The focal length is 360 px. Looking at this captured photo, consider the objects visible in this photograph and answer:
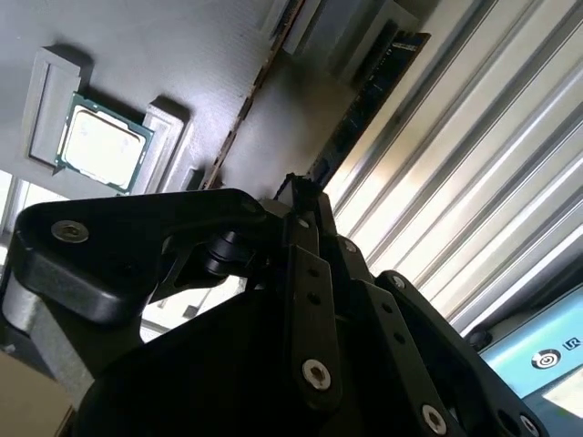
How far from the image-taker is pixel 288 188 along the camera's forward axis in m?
0.15

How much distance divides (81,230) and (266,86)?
11.9cm

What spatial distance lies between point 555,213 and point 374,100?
0.489 ft

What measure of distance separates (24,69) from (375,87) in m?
0.16

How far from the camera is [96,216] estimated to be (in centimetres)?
7.9

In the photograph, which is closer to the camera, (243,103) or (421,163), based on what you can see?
(243,103)

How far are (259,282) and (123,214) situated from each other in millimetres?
43

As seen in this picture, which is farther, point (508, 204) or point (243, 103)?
point (508, 204)

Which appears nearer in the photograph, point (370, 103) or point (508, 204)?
point (370, 103)

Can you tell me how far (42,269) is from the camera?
6.5 centimetres

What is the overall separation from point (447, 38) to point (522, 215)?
0.376 ft

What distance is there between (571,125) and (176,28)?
20.3 cm

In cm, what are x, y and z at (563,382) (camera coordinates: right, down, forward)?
(18.3, 11.1, 24.0)

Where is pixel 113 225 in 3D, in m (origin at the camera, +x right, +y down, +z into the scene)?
(-0.039, 0.002, 0.079)

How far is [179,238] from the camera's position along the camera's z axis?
90 mm

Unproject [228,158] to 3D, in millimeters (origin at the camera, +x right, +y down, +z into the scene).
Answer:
(-32, -30, 186)

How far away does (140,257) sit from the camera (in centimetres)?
7.5

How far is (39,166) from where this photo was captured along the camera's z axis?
0.569 feet

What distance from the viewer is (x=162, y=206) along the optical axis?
9.2 centimetres

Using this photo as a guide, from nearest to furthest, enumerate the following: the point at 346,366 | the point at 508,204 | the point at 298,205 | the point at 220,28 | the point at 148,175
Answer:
the point at 346,366 < the point at 298,205 < the point at 220,28 < the point at 148,175 < the point at 508,204

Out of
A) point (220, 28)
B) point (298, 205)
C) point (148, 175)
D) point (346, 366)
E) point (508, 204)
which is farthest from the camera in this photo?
point (508, 204)

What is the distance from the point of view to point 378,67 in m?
0.15

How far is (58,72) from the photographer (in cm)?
15.4
